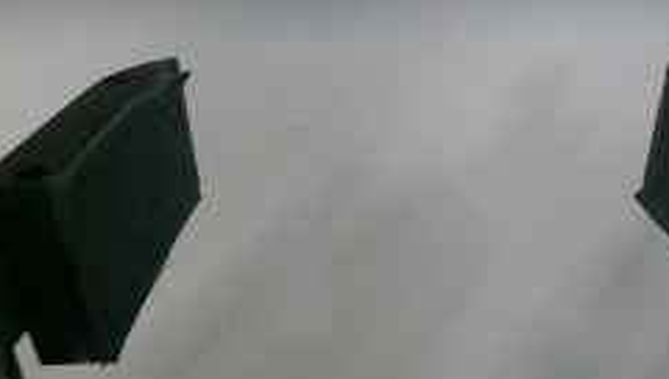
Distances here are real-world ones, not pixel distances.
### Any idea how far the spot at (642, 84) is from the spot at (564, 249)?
about 1.9 in

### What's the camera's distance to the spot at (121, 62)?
about 5.9 in

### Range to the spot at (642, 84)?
about 5.5 in

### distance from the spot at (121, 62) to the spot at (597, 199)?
about 4.6 in

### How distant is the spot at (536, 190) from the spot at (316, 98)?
about 2.2 in

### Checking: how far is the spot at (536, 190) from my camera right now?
about 5.2 in

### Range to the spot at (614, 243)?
about 5.0 in

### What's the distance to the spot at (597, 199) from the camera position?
about 5.2 in

